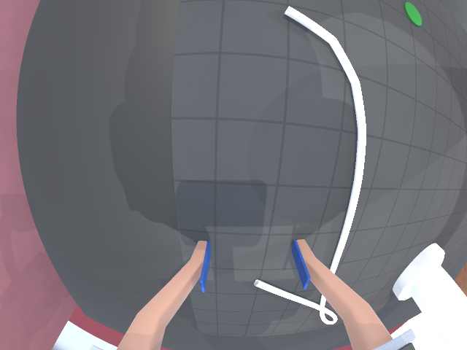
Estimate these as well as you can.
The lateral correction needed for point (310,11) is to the right.
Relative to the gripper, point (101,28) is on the left.
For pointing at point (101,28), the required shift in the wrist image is up.
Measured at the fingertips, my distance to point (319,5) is 6 inches.
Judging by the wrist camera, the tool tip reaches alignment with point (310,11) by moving up.
